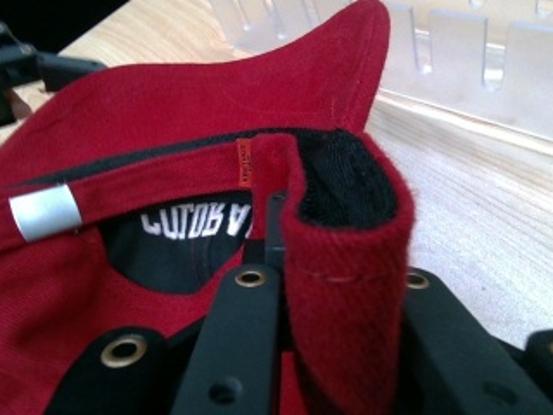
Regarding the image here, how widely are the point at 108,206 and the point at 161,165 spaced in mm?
31

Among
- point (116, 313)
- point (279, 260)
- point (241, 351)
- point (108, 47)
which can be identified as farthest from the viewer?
point (108, 47)

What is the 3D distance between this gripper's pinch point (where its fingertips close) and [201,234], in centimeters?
8.0

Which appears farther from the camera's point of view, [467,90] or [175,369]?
[467,90]

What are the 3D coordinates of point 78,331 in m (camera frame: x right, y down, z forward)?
(-0.091, 0.057, 0.173)

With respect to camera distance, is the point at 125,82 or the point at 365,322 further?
the point at 125,82

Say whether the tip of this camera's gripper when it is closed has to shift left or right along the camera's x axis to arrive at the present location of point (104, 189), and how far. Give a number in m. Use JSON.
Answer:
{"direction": "left", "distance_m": 0.087}

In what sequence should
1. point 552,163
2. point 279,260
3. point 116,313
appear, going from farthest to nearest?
1. point 552,163
2. point 116,313
3. point 279,260

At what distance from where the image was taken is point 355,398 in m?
0.064

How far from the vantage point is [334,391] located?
65mm

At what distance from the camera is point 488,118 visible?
0.721 ft

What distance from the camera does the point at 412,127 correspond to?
24.0 centimetres

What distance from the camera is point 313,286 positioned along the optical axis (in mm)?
60

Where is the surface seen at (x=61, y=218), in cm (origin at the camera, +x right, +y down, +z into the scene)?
(-9.4, 0.5, 16.4)

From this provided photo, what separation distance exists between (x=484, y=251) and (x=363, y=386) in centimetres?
15.5

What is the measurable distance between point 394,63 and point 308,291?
0.212 metres

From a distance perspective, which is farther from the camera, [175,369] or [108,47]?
[108,47]

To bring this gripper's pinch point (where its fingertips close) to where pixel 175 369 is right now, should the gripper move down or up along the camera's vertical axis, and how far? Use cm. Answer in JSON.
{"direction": "down", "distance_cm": 2.2}

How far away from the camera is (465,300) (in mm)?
181

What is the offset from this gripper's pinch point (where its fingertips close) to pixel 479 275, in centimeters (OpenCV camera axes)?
(9.1, 2.7, 7.2)

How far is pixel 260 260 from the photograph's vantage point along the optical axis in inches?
3.71

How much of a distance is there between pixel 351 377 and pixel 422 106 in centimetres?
22.0

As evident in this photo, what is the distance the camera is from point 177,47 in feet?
1.228

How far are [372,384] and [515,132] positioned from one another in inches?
8.18

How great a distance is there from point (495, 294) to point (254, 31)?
0.254 meters

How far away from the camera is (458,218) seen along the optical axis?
0.662 ft

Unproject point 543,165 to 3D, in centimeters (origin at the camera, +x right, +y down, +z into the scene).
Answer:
(14.5, -2.3, 20.2)
